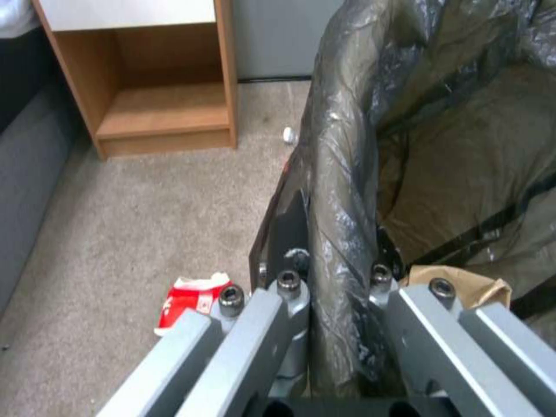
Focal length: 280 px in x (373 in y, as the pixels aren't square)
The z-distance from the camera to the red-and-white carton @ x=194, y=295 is 51 centimeters.
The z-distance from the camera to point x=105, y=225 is 65 centimeters.
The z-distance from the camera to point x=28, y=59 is 60 centimeters.
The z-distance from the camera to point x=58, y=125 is 76 centimeters.
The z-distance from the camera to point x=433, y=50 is 16 centimeters.
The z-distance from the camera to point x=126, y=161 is 78 centimeters.
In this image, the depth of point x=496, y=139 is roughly 22 centimeters.
